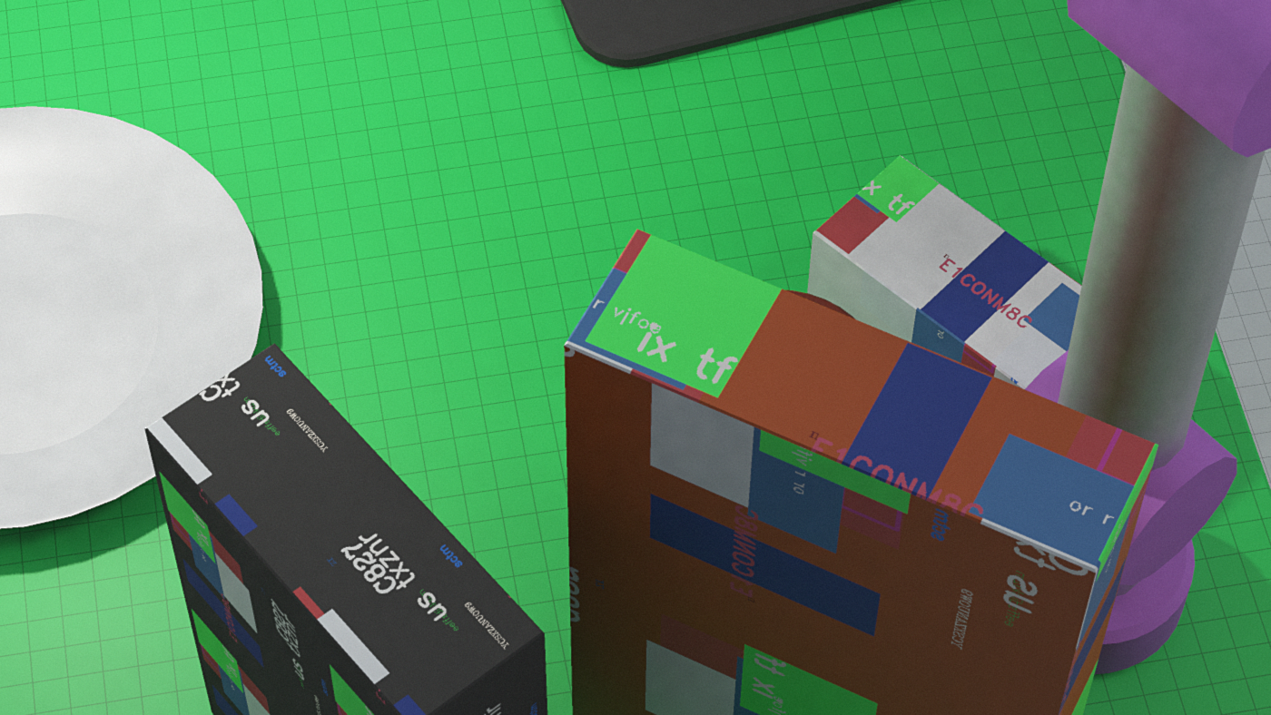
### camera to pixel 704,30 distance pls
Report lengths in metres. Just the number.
1.50

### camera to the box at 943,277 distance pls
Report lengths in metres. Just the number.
1.35

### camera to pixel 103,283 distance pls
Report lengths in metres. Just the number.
1.42

